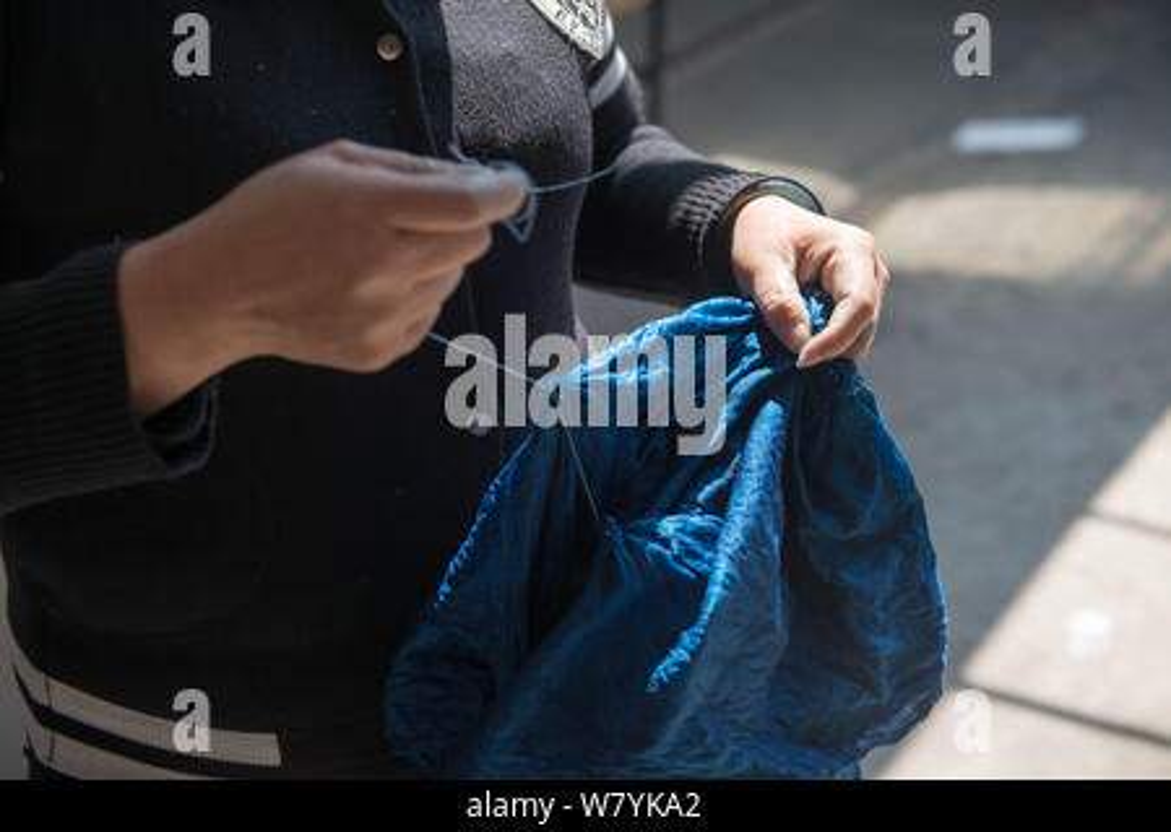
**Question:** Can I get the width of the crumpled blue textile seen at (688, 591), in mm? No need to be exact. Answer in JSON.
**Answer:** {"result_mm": 260}

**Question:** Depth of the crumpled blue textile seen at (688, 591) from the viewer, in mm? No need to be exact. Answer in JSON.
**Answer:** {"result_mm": 904}

